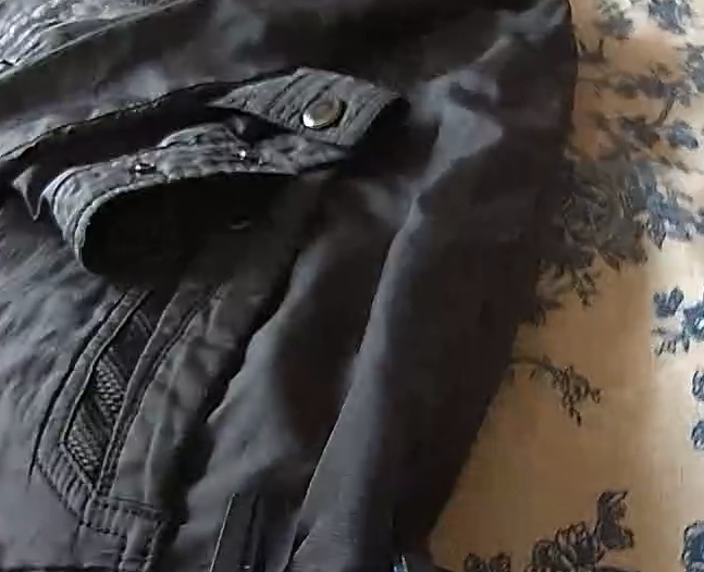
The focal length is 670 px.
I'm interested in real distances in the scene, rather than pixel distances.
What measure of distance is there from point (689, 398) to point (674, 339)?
21 millimetres

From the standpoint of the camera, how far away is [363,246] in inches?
8.00

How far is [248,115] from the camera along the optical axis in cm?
27.6

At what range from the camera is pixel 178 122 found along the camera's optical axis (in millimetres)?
282

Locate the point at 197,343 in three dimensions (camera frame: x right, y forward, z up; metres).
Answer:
(-0.042, 0.177, -0.015)

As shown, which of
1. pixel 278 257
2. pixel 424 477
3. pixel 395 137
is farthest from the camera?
pixel 395 137

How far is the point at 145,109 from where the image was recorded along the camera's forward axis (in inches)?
10.95

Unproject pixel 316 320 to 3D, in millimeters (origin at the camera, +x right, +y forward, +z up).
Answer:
(-10, 179, -9)

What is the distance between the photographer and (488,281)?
7.11 inches

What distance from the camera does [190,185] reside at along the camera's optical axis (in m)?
0.215

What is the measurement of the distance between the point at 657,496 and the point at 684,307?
0.067 m

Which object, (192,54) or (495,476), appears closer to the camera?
(495,476)

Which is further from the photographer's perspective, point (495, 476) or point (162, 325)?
point (162, 325)

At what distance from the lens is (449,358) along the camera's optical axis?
0.524 ft

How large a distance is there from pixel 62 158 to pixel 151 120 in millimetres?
43

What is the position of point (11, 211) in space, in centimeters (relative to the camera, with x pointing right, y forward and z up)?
(-13.8, 24.9, 3.3)

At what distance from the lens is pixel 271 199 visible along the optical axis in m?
0.228

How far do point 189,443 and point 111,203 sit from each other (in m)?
0.092

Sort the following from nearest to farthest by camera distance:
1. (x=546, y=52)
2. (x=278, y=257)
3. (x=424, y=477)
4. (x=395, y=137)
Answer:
1. (x=424, y=477)
2. (x=278, y=257)
3. (x=395, y=137)
4. (x=546, y=52)

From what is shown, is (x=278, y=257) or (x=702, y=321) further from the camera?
(x=278, y=257)

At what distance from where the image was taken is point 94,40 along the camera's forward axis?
308mm

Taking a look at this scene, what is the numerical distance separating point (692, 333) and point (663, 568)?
74mm

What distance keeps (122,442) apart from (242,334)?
0.144ft
